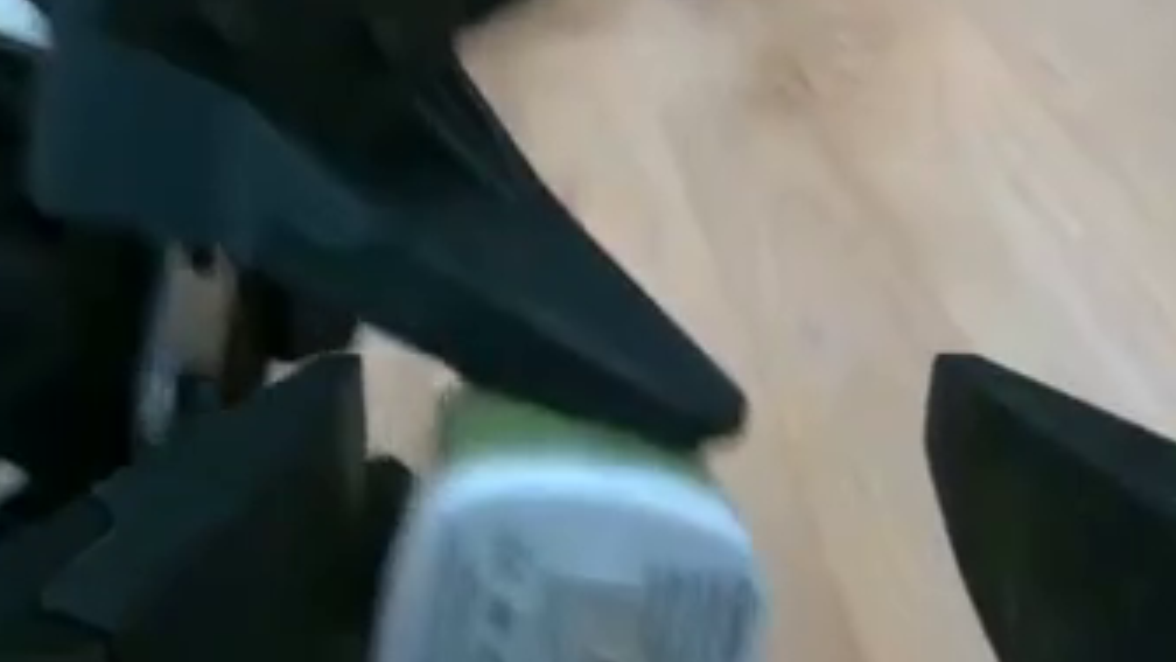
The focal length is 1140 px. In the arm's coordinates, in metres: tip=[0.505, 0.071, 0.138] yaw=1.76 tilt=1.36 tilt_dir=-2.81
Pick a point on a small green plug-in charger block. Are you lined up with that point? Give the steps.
Small green plug-in charger block: pixel (572, 639)
Where the gripper would land if lowered straight down: (642, 398)
Error right in the image ≈ -0.005 m
Error up in the image ≈ -0.027 m
Image right, in the arm's axes = (cos(yaw), sin(yaw)) = (cos(1.76), sin(1.76)) = (-0.188, 0.982)
Image up, in the arm's axes = (-sin(yaw), cos(yaw)) = (-0.982, -0.188)
Move = error right × image right + error up × image up = -0.005 × (-0.188, 0.982) + (-0.027) × (-0.982, -0.188) = (0.027, 0.000) m
Target = tip + move = (0.505, 0.071) + (0.027, 0.000) = (0.532, 0.071) m
Length of the move = √(0.027² + 0.000²) = 0.027 m
Lined up (within 0.02 m)? 0.027 ≥ 0.02, so no
